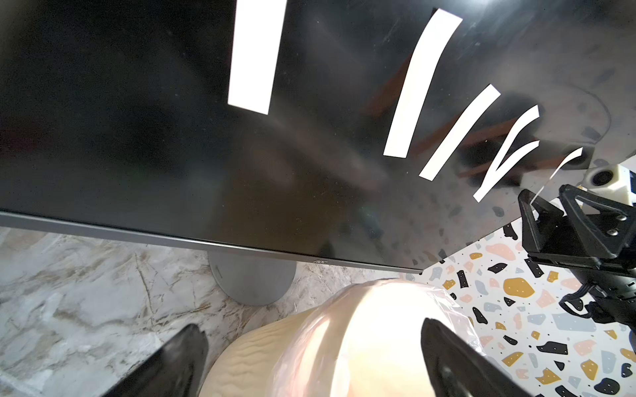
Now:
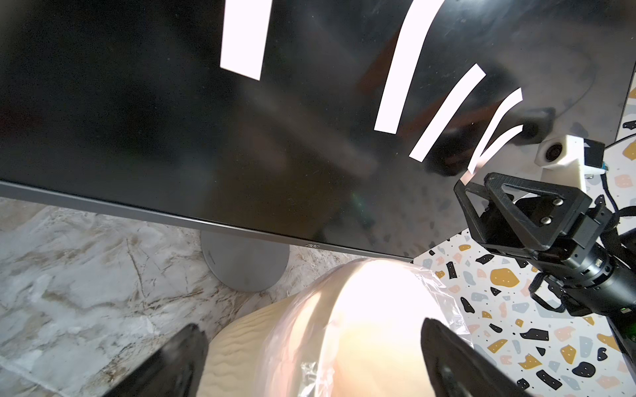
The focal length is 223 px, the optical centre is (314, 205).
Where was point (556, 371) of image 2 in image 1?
[576, 387]
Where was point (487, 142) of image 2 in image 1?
[503, 157]
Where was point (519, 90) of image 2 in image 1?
[535, 107]
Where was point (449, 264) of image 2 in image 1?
[460, 273]
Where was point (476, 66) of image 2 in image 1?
[490, 86]
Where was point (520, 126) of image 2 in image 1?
[536, 142]
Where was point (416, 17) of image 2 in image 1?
[428, 43]
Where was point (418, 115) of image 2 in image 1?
[429, 135]
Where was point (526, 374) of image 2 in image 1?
[544, 389]
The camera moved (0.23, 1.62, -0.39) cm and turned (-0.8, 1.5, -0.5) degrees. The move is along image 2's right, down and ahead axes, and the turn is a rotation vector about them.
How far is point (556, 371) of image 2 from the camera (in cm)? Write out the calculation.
Match in image 1: (576, 387)
Lens distortion: small, but non-square pixels can throw off triangulation
Estimated depth ≈ 55.1 cm
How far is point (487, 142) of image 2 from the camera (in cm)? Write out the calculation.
Match in image 1: (503, 157)
Lens distortion: small
With the camera's turn undone = (503, 157) rotated by (0.8, -1.5, 0.5) degrees = (494, 156)
Parallax in y = 156 - 142 = 14 px
Pixels from centre = 156 - 205 = -49 px
Depth = (focal length · move down - pixels from centre · move ahead) / parallax = (223 · 1.62 - (-49) · (-0.39)) / 14 = (361.26 - 19.11) / 14 = 342.15 / 14 = 24.4 cm
